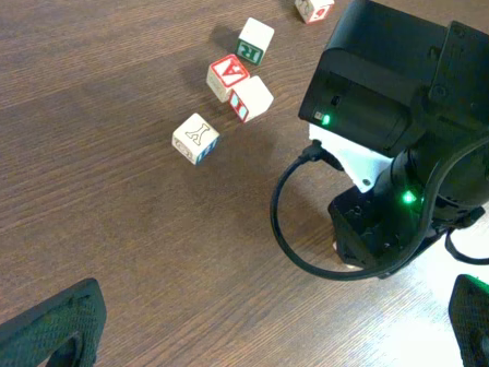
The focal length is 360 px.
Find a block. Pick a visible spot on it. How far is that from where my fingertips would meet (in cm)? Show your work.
Where the fingertips would meet: pixel (275, 296), depth ≈ 9.5 cm
Block: pixel (194, 137), depth ≈ 31.8 cm
Ahead = object depth - fingertip depth = 31.8 - 9.5 = 22.3 cm
Right of the fingertips ≈ -7.5 cm
Down from the fingertips ≈ -6.4 cm
Distance = √(ahead² + right² + down²) = √(22.3² + (-7.5)² + (-6.4)²) = 24.4 cm
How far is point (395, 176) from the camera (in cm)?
23.0
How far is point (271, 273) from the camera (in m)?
0.34
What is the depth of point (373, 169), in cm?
26.1
